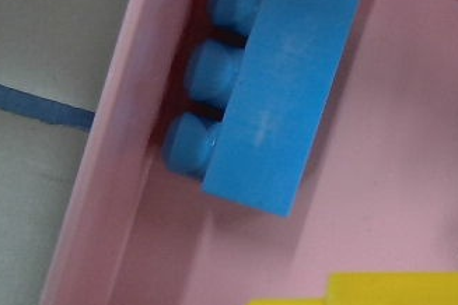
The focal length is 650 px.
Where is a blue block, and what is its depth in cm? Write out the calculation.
Pixel: (272, 84)
Opposite edges: (191, 62), (324, 106)
Span in the image = sqrt((324 - 191)^2 + (106 - 62)^2) = 140 px
True span: about 5.6 cm
Depth = focal length * true span / span in the image = 650 * 5.6 / 140 = 26.0 cm
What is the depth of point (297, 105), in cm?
26.2
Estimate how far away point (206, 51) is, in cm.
26.1
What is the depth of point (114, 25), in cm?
28.3
